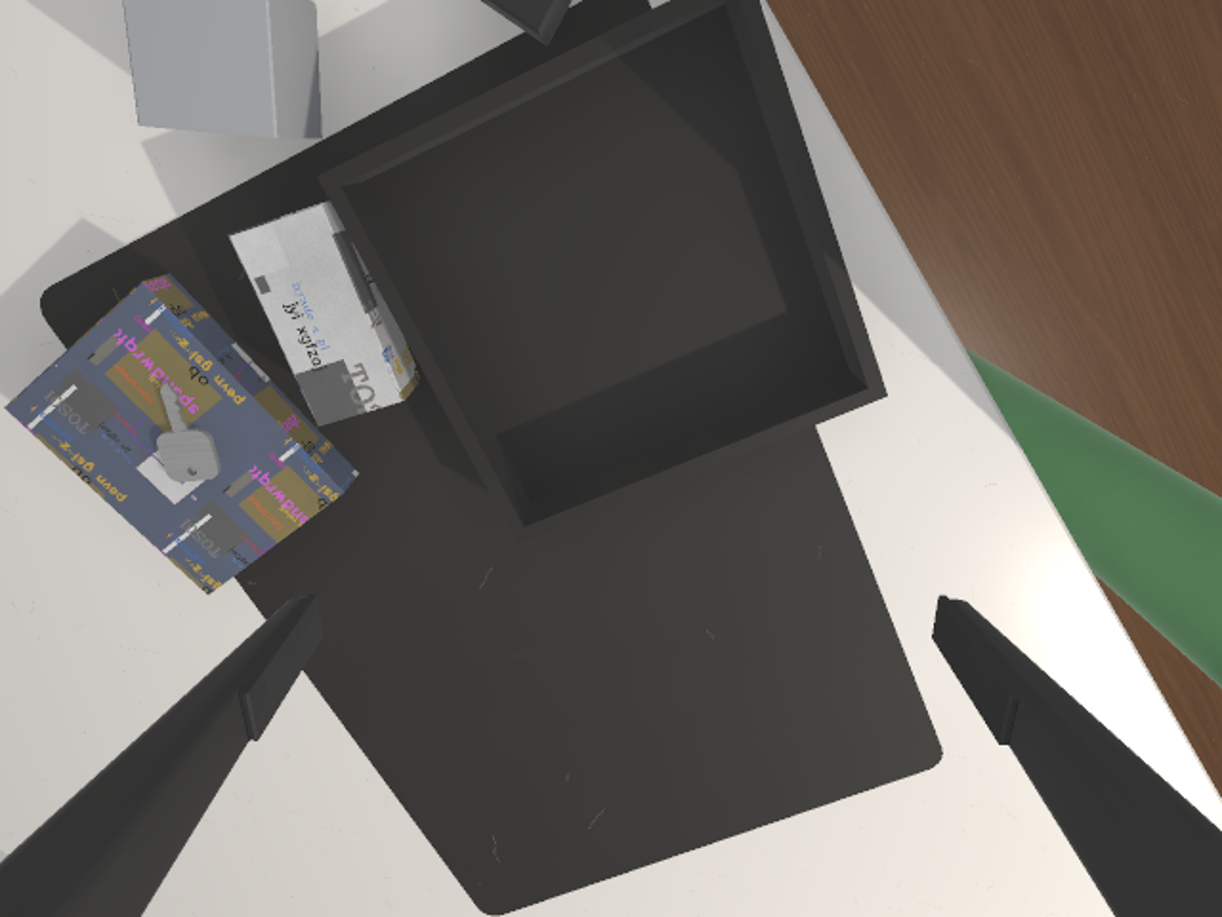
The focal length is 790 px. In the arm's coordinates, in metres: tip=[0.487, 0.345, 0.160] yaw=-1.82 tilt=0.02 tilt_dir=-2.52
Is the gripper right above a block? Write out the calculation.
Block: at (226, 65)
Going straight down, the gripper lands at: (616, 309)
Error right in the picture ≈ -0.129 m
Error up in the picture ≈ 0.091 m
Picture right, in the arm's axes = (cos(yaw), sin(yaw)) = (cos(-1.82), sin(-1.82)) = (-0.247, -0.969)
Picture up, in the arm's axes = (-sin(yaw), cos(yaw)) = (0.969, -0.247)
Move = error right * picture right + error up * picture up = -0.129 * (-0.247, -0.969) + 0.091 * (0.969, -0.247) = (0.120, 0.103) m
New position = tip + move = (0.487, 0.345) + (0.120, 0.103) = (0.607, 0.448) m
Length of the move = sqrt(0.120^2 + 0.103^2) = 0.158 m
Lined up (within 0.02 m)? 0.158 >= 0.02, so no
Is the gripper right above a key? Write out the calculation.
Key: at (186, 446)
Going straight down, the gripper lands at: (616, 309)
Error right in the picture ≈ -0.183 m
Error up in the picture ≈ -0.052 m
Picture right, in the arm's axes = (cos(yaw), sin(yaw)) = (cos(-1.82), sin(-1.82)) = (-0.247, -0.969)
Picture up, in the arm's axes = (-sin(yaw), cos(yaw)) = (0.969, -0.247)
Move = error right * picture right + error up * picture up = -0.183 * (-0.247, -0.969) + (-0.052) * (0.969, -0.247) = (-0.005, 0.190) m
New position = tip + move = (0.487, 0.345) + (-0.005, 0.190) = (0.482, 0.535) m
Length of the move = sqrt((-0.005)^2 + 0.190^2) = 0.190 m
Lined up (within 0.02 m)? 0.190 >= 0.02, so no
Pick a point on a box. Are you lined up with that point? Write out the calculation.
Box: at (327, 314)
Going straight down, the gripper lands at: (616, 309)
Error right in the picture ≈ -0.113 m
Error up in the picture ≈ 0.005 m
Picture right, in the arm's axes = (cos(yaw), sin(yaw)) = (cos(-1.82), sin(-1.82)) = (-0.247, -0.969)
Picture up, in the arm's axes = (-sin(yaw), cos(yaw)) = (0.969, -0.247)
Move = error right * picture right + error up * picture up = -0.113 * (-0.247, -0.969) + 0.005 * (0.969, -0.247) = (0.033, 0.108) m
New position = tip + move = (0.487, 0.345) + (0.033, 0.108) = (0.520, 0.453) m
Length of the move = sqrt(0.033^2 + 0.108^2) = 0.113 m
Lined up (within 0.02 m)? 0.113 >= 0.02, so no
